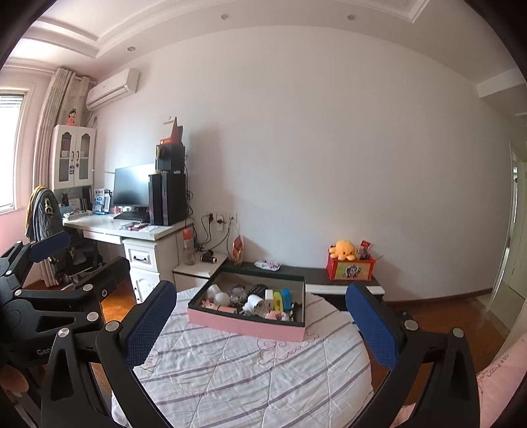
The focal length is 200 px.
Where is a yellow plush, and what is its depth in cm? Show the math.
Position in the image: (344, 248)
Opposite edges: (344, 239), (344, 261)
Size in the image = 261 - 239 = 22 px
Real size ~ 14.9 cm
Distance = focal length * real size / size in the image = 200 * 14.9 / 22 = 135.5 cm
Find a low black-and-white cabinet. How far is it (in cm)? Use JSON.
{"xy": [313, 280], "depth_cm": 135.2}
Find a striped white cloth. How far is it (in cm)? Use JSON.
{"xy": [250, 372], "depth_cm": 31.8}
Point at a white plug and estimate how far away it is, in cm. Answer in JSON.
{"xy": [254, 301], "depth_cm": 49.6}
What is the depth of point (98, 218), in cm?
152.1
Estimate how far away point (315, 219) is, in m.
1.495
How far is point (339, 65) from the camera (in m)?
1.206
